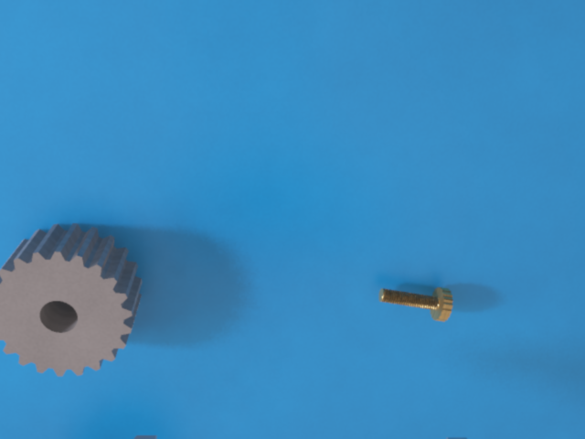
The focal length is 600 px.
Next, the distance between the gear located at [70, 280] and the bolt located at [422, 301]. Report lengths in m. Roughly is fine. Number only. Answer: 0.10
Need the closer of the surface at [271, 146] and the surface at [486, 344] to the camera. Answer: surface at [271, 146]
Where along the depth axis is the bolt located at [422, 301], counting from the camera? Report lengths in m. Roughly is fine. Number only. Answer: 0.17
What's the z-distance of the surface at [487, 328] from the camera? Report lengths in m. Roughly is fine. Number only. Answer: 0.18
I'd like the distance from the camera to the gear located at [70, 280]. Report lengths in m. Roughly is fine. Number only. Answer: 0.15
For the surface at [185, 401] and the surface at [563, 16], which is farther from the camera? Answer: surface at [185, 401]
What's the camera depth reading for the surface at [34, 262]? Report lengths in m. Roughly is fine. Number only. Answer: 0.14
